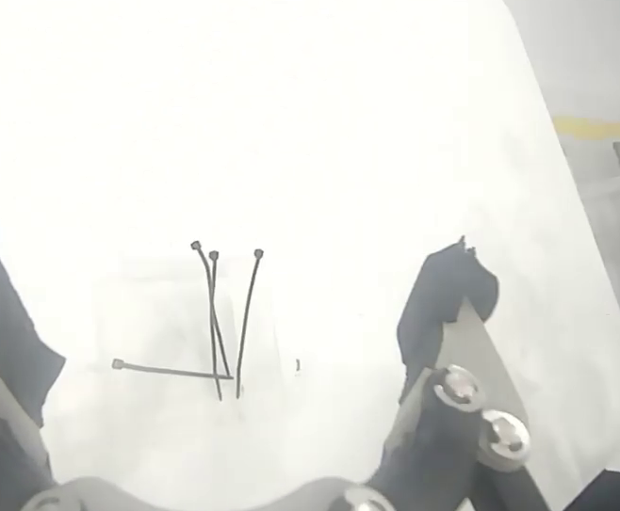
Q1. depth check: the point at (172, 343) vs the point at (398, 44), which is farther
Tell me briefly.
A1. The point at (398, 44) is more distant.

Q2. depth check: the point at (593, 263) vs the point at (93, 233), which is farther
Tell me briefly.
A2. The point at (593, 263) is more distant.

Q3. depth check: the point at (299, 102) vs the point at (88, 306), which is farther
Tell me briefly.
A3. The point at (299, 102) is more distant.

